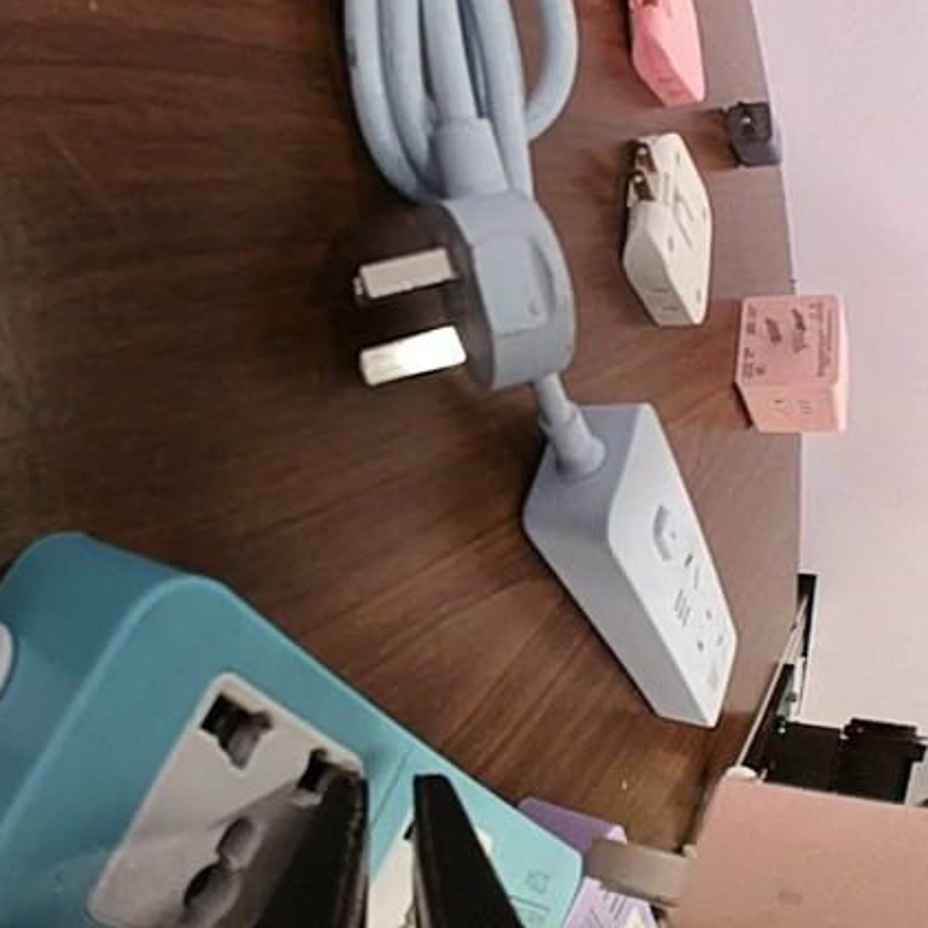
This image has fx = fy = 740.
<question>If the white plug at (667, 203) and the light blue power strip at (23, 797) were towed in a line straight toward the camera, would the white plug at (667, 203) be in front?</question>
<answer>no</answer>
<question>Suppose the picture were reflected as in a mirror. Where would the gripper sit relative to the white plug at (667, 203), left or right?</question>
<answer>right</answer>
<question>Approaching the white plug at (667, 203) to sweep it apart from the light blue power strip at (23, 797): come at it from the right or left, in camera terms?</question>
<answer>left</answer>
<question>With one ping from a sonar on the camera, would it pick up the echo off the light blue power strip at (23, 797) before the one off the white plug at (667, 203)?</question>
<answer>yes</answer>
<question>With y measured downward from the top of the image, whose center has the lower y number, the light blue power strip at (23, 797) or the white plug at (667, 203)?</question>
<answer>the white plug</answer>
